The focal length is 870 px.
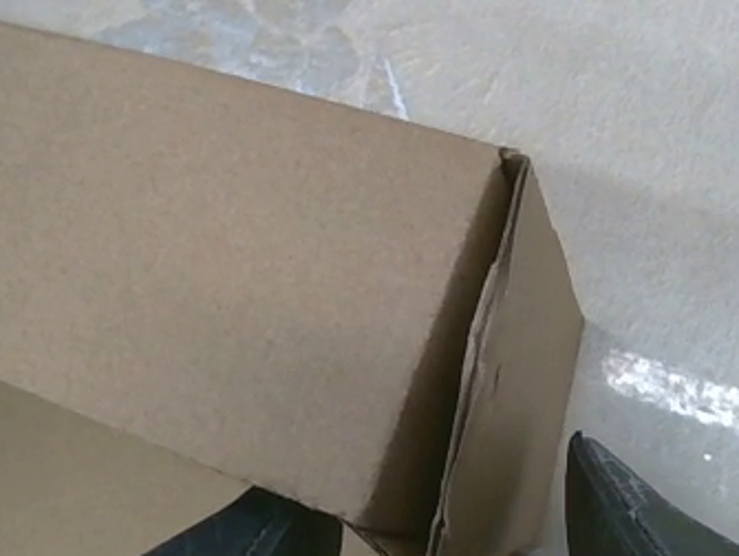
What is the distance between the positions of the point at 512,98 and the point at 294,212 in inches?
4.35

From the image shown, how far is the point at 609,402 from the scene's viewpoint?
0.593ft

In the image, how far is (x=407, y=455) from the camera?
101 millimetres

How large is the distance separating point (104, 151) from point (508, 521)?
0.087 meters

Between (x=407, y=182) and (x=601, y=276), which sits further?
(x=601, y=276)

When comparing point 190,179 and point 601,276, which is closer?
point 190,179

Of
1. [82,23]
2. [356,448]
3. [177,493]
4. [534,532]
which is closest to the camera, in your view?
[356,448]

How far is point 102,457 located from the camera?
0.703 ft

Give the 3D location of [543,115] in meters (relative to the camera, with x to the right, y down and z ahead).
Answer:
(0.041, -0.037, 0.202)

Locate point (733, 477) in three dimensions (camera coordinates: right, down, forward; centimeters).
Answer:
(7.5, 4.1, 16.9)

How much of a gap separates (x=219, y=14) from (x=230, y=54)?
0.012 m

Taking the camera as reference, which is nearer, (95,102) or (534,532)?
(95,102)

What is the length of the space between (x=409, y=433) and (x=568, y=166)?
0.372 ft

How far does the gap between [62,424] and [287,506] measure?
13.0 cm

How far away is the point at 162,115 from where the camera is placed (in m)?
0.119

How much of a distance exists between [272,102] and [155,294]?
2.9 centimetres

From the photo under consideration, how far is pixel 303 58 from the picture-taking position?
0.225 metres

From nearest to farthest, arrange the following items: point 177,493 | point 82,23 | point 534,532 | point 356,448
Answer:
point 356,448 → point 534,532 → point 177,493 → point 82,23

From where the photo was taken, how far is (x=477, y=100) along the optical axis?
208mm

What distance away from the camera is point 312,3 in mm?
229

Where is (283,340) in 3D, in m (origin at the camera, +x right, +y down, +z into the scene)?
(-0.010, 0.008, 0.105)

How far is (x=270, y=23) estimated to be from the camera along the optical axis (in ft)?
0.757

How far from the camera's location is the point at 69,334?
4.50 inches
